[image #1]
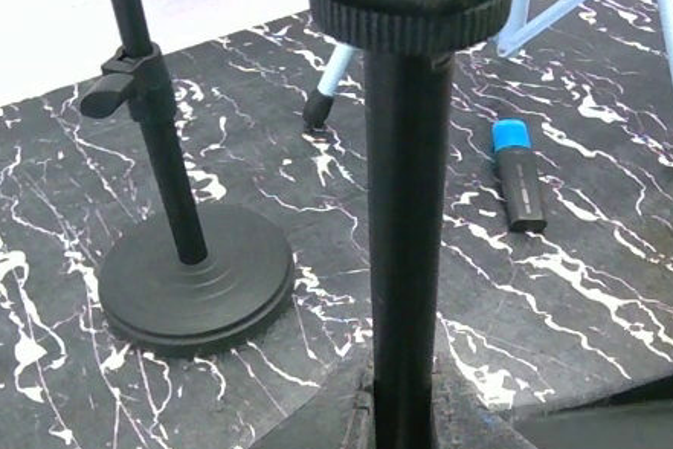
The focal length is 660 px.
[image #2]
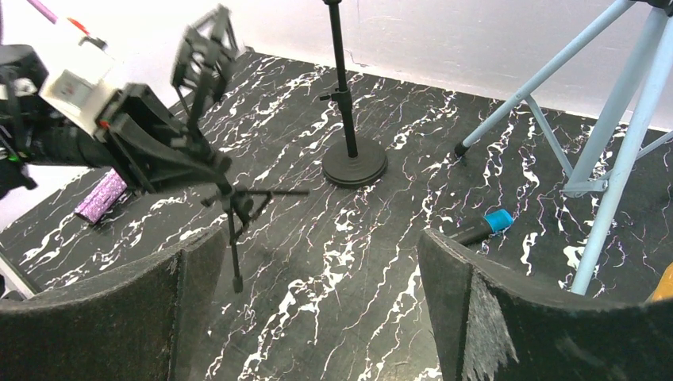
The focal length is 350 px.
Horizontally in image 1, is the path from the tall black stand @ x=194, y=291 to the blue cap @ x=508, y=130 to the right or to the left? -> right
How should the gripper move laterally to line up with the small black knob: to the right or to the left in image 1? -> left
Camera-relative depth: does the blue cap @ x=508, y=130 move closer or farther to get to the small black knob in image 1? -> closer
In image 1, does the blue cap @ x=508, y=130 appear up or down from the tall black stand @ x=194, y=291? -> up
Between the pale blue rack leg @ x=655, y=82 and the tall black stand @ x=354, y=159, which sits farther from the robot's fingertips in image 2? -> the tall black stand
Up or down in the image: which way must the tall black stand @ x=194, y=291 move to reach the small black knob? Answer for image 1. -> up
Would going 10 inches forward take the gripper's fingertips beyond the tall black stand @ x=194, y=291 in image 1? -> yes
